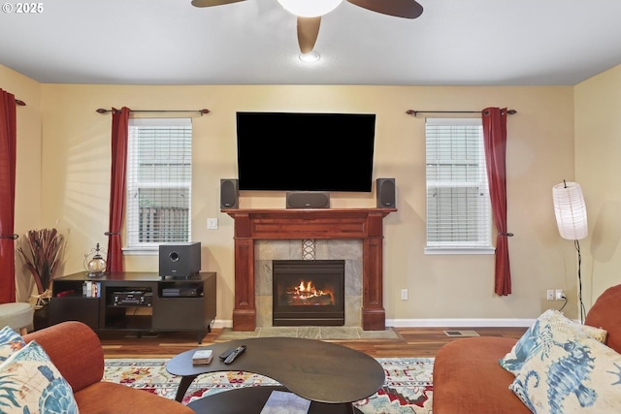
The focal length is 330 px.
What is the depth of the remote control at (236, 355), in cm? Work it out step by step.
Opposite edges: (225, 364), (245, 345)
Actual size across the line of sight: about 16.2 cm
Apparent size = sqrt((245 - 225)^2 + (364 - 345)^2) = 28 px
Depth = focal length * actual size / apparent size = 330 * 16.2 / 28 = 190.9 cm
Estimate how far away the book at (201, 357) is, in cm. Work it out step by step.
Opposite edges: (192, 357), (212, 357)
Actual size across the line of sight: about 11.4 cm
Apparent size = 212 - 192 = 20 px
Depth = focal length * actual size / apparent size = 330 * 11.4 / 20 = 188.1 cm
